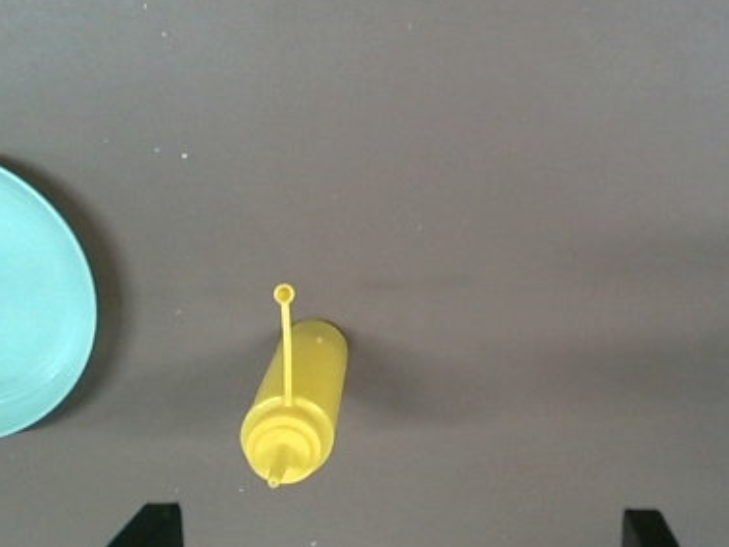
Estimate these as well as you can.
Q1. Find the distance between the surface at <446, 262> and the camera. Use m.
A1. About 0.505 m

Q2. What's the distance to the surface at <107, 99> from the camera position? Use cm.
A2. About 49.8 cm

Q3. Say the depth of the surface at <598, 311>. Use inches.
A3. About 19.8 in

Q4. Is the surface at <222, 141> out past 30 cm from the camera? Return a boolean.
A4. True

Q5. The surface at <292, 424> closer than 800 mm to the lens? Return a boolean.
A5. True

